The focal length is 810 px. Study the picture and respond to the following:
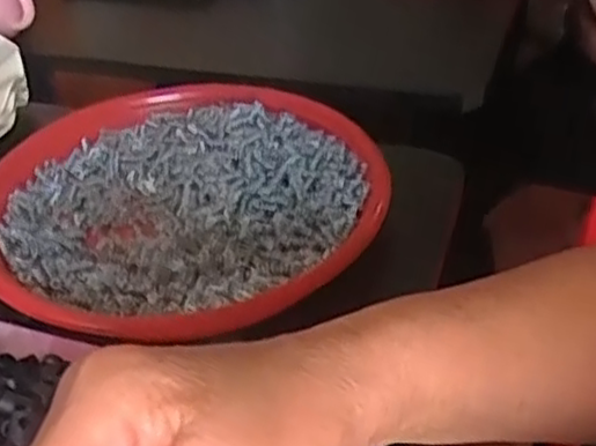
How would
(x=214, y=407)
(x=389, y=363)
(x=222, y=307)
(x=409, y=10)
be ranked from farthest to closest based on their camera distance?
(x=409, y=10), (x=222, y=307), (x=389, y=363), (x=214, y=407)

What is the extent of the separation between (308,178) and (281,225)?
0.039m

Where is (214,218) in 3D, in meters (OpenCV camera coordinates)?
(-0.047, -0.002, 0.462)

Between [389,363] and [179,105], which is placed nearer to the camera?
[389,363]

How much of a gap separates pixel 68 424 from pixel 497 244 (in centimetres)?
150.8

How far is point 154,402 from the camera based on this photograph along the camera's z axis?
0.729ft

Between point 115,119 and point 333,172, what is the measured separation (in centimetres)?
17.6

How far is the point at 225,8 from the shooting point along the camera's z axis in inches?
32.37

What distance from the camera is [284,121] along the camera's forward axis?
0.529 meters

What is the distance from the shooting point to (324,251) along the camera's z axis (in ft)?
1.468

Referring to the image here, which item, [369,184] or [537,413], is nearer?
[537,413]

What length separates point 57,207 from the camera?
1.633 feet

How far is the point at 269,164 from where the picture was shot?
49.3cm

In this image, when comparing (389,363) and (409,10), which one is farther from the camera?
(409,10)

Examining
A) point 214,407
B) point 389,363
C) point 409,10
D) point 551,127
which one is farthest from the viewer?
point 551,127

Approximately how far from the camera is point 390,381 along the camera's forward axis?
0.863 ft

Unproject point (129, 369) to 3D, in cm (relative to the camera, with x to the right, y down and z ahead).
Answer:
(-4.7, 4.1, 22.5)

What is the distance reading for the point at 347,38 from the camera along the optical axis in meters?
0.832

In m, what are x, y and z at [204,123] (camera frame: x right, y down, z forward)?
(-0.062, -0.066, 0.536)

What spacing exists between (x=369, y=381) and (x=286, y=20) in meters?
0.626

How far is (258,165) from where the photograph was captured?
49.2cm

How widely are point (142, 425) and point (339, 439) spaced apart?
6.0cm

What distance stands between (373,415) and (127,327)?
0.174 meters
